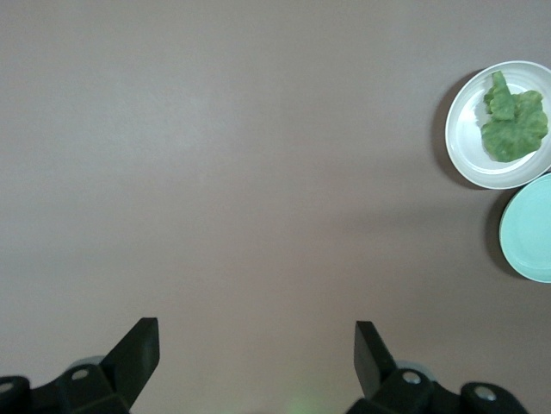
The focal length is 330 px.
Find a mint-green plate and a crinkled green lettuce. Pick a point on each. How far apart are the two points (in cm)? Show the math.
Mint-green plate: at (525, 228), depth ≈ 57.5 cm
Crinkled green lettuce: at (515, 129), depth ≈ 53.8 cm
Gap across the image ≈ 16.9 cm
Depth gap = 57.5 - 53.8 = 3.7 cm
Straight-line distance = √(gap across the image² + depth gap²) = √(16.9² + 3.7²) = 17.3 cm
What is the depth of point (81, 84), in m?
0.553
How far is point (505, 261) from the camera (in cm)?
59.9
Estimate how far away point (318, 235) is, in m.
0.597
